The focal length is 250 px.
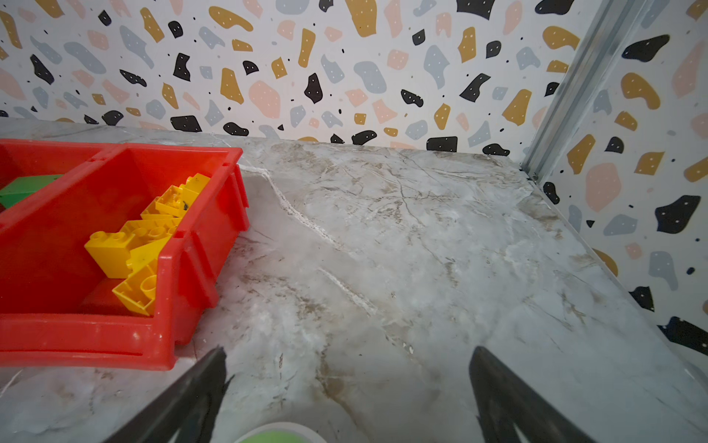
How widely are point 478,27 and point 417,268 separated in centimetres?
35.0

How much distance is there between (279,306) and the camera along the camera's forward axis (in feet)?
0.701

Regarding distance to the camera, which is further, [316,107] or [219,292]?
[316,107]

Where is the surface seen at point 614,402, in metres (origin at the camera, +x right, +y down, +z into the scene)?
(0.184, 0.119, 0.171)

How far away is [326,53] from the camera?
399 mm

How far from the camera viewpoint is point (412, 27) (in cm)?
37.0

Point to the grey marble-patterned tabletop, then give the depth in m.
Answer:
[382,249], 0.268 m

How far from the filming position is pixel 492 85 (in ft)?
1.321

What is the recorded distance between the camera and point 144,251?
201mm

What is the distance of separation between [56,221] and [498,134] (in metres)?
0.572

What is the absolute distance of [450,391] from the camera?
172 millimetres

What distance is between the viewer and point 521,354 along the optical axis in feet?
0.633

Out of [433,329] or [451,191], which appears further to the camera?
[451,191]

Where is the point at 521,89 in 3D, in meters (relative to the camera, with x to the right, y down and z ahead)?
(0.281, -0.197, 0.402)

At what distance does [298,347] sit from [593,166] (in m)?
0.463

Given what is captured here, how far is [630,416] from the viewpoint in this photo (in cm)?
16.5

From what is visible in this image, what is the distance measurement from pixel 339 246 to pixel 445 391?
0.493 ft

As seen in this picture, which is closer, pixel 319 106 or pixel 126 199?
pixel 126 199
